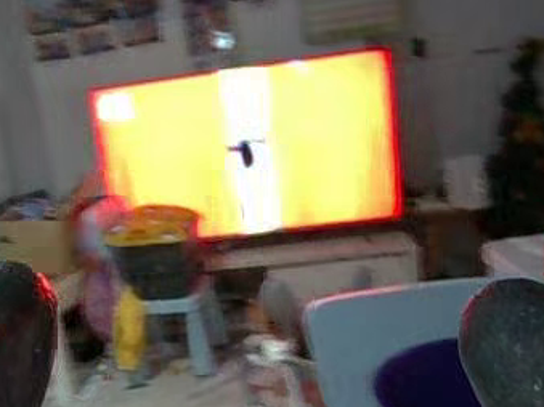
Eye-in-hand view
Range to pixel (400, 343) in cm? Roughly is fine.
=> 97 centimeters
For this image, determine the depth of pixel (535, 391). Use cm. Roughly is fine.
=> 8 centimeters
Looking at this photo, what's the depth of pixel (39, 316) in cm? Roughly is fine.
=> 9 centimeters
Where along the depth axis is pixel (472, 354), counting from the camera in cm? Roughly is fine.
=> 10 centimeters
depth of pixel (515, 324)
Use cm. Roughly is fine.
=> 9 centimeters
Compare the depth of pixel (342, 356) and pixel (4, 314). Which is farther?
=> pixel (342, 356)
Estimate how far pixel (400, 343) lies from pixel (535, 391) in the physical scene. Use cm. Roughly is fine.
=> 92 centimeters
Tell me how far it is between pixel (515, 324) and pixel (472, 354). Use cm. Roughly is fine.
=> 1 centimeter
